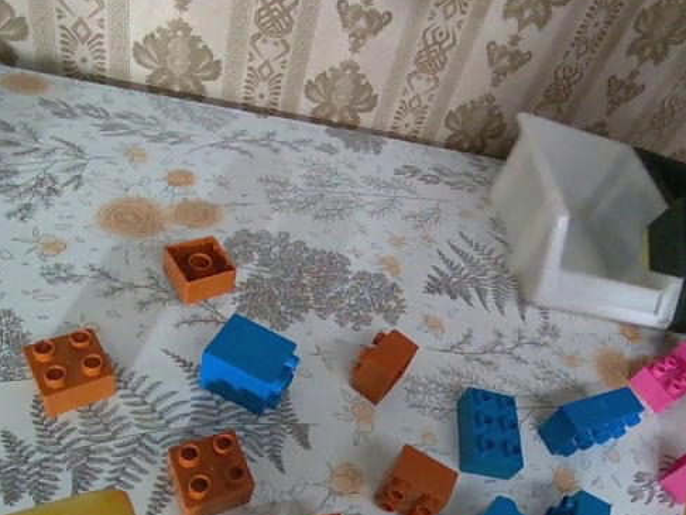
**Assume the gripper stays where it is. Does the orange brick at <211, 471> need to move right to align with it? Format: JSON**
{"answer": true}

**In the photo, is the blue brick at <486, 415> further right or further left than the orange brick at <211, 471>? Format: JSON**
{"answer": "right"}

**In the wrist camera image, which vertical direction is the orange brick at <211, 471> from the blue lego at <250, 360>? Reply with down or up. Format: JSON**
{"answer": "down"}

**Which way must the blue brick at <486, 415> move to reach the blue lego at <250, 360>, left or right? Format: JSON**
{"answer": "left"}

